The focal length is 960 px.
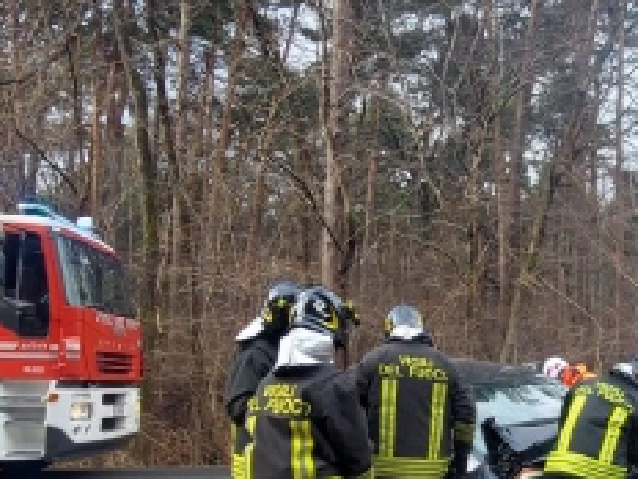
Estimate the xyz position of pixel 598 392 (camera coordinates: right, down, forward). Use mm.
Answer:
(1474, 804, 4881)

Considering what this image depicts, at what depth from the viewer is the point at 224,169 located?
15.9 metres

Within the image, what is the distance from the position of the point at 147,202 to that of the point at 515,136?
657 centimetres

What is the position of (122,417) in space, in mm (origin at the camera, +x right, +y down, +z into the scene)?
(-2014, 1882, 10488)

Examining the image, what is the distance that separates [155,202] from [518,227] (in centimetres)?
627

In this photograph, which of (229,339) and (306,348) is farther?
(229,339)

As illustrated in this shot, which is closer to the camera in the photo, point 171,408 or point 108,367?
point 108,367

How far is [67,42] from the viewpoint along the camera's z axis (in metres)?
16.2

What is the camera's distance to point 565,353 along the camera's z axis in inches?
583

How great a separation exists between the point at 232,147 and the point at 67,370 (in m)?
6.97

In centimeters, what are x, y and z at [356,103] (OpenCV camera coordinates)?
(57, -189, 1382)

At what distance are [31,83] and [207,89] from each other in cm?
271

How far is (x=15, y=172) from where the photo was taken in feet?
53.8

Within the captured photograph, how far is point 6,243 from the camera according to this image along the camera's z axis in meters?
9.76

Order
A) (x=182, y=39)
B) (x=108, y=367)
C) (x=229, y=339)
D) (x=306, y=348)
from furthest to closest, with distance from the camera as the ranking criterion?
1. (x=182, y=39)
2. (x=229, y=339)
3. (x=108, y=367)
4. (x=306, y=348)

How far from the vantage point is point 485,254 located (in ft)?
52.8

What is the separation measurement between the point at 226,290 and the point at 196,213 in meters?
2.03

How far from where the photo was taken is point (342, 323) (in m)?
4.71

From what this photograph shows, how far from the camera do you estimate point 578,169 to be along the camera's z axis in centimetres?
1737

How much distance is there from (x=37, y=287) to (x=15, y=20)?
26.8 feet

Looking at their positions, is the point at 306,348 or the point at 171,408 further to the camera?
the point at 171,408

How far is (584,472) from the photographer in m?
4.73

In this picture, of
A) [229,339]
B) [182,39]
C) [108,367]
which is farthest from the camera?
[182,39]
